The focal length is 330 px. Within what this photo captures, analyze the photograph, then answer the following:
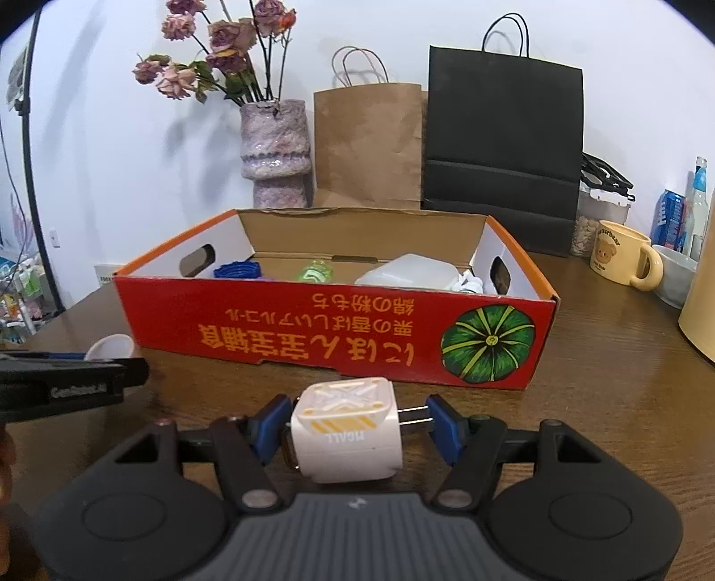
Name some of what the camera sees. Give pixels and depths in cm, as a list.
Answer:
- blue lid (236,269): 35.6 cm
- pale container (409,271): 27.2 cm
- white cube charger (346,427): 11.4 cm
- green bottle (316,271): 31.4 cm

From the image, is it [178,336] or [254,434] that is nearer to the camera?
[254,434]

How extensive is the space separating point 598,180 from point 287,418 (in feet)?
1.934

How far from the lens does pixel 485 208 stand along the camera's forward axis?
483mm

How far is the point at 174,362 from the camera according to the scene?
0.241 m

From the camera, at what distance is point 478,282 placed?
0.319 meters

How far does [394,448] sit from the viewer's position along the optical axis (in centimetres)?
11.4

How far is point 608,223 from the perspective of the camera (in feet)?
1.383

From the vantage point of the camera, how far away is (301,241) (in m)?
0.426

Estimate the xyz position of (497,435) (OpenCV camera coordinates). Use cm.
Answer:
(3.8, 3.1, 8.2)

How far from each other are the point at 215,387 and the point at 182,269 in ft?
0.519

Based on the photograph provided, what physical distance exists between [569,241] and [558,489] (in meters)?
0.540

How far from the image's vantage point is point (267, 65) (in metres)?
0.418

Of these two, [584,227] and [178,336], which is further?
[584,227]

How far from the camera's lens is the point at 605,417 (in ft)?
0.596

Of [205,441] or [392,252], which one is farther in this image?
[392,252]

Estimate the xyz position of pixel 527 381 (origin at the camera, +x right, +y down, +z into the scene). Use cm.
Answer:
(11.6, 4.0, 20.7)

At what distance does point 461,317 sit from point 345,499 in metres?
0.151
